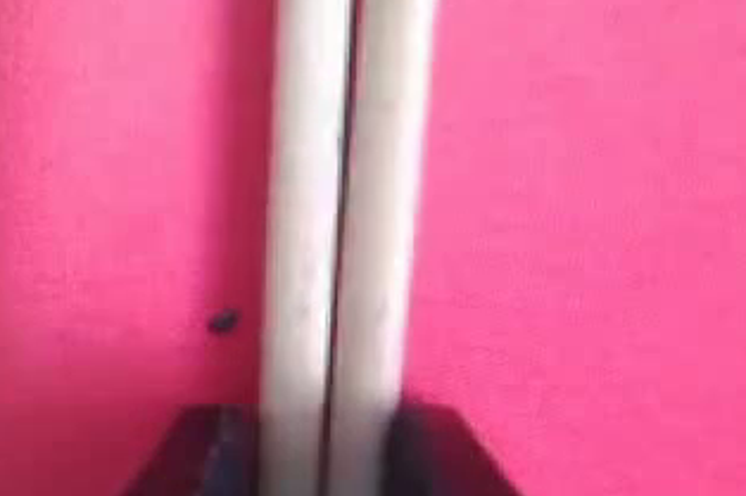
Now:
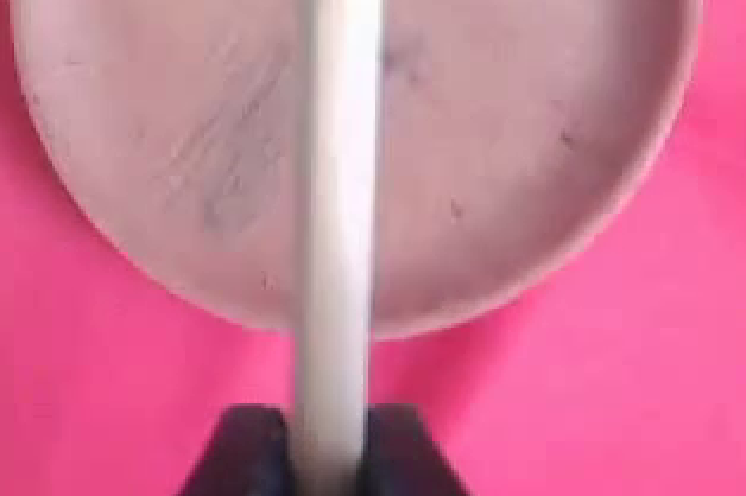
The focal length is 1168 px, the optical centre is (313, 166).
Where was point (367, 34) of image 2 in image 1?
moved
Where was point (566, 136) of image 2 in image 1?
out of view
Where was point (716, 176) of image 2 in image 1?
out of view
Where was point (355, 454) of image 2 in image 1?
on the gripper
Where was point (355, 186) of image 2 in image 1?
moved
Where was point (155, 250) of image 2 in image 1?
out of view
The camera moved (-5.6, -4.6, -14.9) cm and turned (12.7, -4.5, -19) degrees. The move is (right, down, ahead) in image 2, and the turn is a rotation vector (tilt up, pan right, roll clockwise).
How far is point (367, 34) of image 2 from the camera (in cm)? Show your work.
Match in image 1: it moved, so can't triangulate
Depth by eye ≈ 9.4 cm
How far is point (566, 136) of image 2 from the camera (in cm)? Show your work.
Match in image 1: out of view, so can't triangulate
Depth by eye ≈ 25.3 cm
